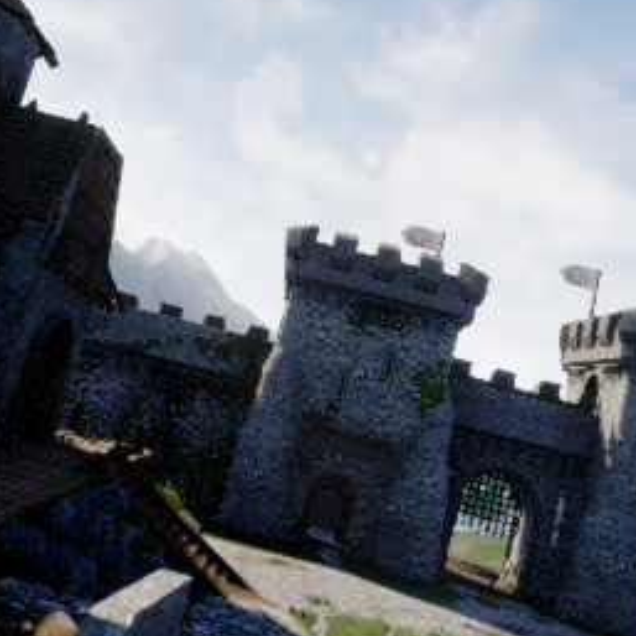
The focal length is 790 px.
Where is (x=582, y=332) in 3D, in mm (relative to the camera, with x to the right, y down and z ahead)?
(17094, 720, 52070)

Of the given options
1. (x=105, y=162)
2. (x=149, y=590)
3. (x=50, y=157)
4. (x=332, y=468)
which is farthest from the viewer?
(x=332, y=468)

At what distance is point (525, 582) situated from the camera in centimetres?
4796

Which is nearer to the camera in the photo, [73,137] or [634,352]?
[73,137]

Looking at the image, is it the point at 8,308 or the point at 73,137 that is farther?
the point at 73,137

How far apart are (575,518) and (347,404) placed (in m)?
15.6

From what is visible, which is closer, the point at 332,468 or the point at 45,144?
the point at 45,144

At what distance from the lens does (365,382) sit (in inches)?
1793

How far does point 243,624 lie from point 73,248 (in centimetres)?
1034

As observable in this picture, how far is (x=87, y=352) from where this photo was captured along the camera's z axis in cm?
4784

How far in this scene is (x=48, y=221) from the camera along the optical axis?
766 inches

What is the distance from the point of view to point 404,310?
151 ft

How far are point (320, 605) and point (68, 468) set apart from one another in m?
14.0

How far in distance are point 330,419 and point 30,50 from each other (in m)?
27.6

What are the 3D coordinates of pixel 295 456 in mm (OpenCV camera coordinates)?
(-1306, 7479, 45013)

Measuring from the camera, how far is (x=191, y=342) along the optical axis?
157ft

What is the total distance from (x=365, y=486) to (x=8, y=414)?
27433 millimetres

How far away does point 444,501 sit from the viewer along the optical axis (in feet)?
149

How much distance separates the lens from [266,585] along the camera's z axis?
31808 mm

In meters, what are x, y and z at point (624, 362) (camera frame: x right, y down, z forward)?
(17.48, 2.32, 46.15)

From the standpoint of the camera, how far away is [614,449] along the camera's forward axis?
4609 cm

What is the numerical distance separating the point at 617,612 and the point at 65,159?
3767cm

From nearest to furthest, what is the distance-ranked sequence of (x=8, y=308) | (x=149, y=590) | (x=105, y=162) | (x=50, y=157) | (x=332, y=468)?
(x=149, y=590) < (x=8, y=308) < (x=50, y=157) < (x=105, y=162) < (x=332, y=468)
